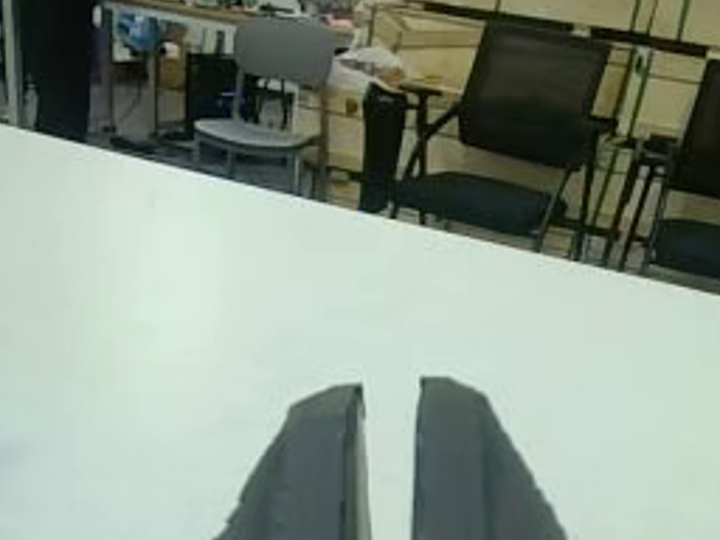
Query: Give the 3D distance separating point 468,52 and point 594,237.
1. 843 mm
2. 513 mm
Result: 1
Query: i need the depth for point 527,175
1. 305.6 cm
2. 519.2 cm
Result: 1
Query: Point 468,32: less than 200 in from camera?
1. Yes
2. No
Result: 1
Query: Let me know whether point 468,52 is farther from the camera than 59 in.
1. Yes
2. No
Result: 1
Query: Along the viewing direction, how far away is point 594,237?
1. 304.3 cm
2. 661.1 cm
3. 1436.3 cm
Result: 1
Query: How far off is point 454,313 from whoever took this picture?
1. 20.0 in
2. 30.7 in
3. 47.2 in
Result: 1
